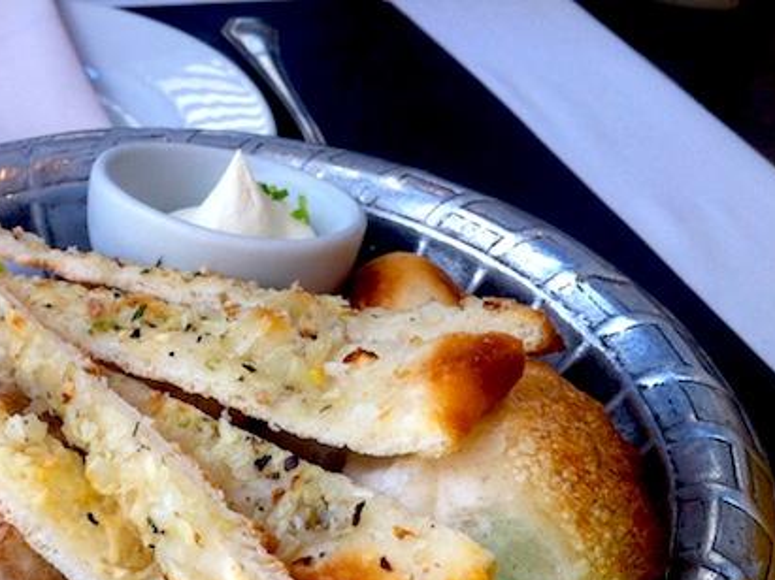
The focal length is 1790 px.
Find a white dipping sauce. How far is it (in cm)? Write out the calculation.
Location: (244, 208)
Edges: (178, 209), (313, 230)
Size in pixels = √((313 - 178)² + (230 - 209)²) = 137 px
Real size ≈ 3.3 cm
Distance from the camera = focal length × real size / size in pixels = 1790 × 3.3 / 137 = 43.1 cm
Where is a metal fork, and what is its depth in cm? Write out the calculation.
Location: (270, 68)
Edges: (236, 17), (319, 142)
Size in pixels = √((319 - 236)² + (142 - 17)²) = 150 px
Real size ≈ 4.9 cm
Distance from the camera = focal length × real size / size in pixels = 1790 × 4.9 / 150 = 58.5 cm
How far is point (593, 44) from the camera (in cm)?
65.0
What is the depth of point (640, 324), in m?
0.427
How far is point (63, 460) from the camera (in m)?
0.358
